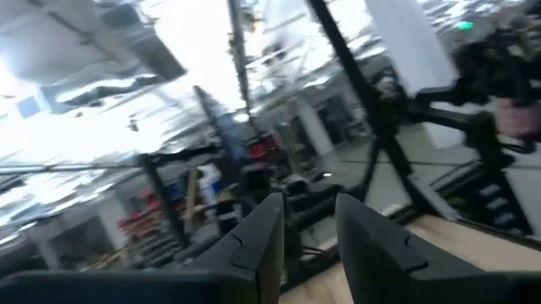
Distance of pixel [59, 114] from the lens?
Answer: 4.12 meters
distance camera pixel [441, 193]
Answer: 0.71 meters
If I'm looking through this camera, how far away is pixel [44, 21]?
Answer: 3.05 meters
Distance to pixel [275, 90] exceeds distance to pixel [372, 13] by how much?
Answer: 1.21 meters
